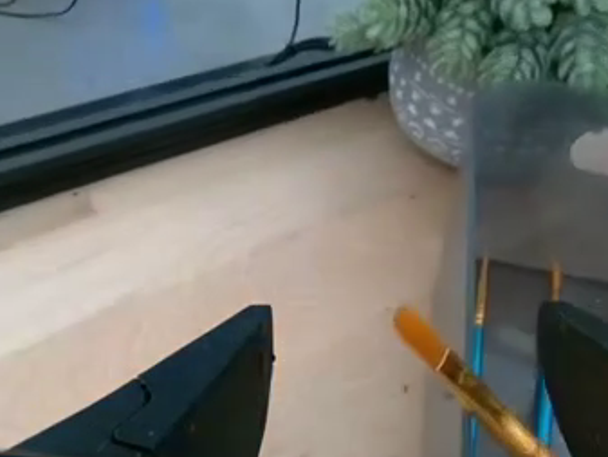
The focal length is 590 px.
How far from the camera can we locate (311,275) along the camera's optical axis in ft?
0.75

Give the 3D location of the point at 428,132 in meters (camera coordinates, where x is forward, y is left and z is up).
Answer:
(0.250, -0.054, 0.041)

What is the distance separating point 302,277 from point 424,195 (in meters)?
0.07

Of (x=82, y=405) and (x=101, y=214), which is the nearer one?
(x=82, y=405)

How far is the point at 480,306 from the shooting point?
0.22 metres

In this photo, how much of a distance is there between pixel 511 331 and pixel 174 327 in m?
0.12

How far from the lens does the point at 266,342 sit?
10.1 centimetres

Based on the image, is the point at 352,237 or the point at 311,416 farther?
the point at 352,237

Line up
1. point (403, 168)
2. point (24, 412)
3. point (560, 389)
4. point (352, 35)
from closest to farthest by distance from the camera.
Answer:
1. point (560, 389)
2. point (24, 412)
3. point (352, 35)
4. point (403, 168)

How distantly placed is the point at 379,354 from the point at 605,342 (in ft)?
0.43

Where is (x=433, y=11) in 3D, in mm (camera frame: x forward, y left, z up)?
(209, -48, 79)

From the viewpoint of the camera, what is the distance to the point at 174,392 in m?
0.07

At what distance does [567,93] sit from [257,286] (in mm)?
129

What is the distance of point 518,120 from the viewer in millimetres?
190

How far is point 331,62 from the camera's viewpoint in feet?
0.96

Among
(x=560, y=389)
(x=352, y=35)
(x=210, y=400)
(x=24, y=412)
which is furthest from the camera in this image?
(x=352, y=35)

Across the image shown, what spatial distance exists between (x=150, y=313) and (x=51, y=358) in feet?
0.11

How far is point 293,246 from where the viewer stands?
239 millimetres

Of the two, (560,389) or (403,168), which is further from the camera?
(403,168)

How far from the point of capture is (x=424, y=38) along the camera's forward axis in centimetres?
22.2

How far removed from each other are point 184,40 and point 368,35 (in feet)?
5.54

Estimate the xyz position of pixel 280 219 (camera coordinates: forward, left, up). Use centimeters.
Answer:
(24.7, 0.9, 0.4)

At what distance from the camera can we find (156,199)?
251 mm
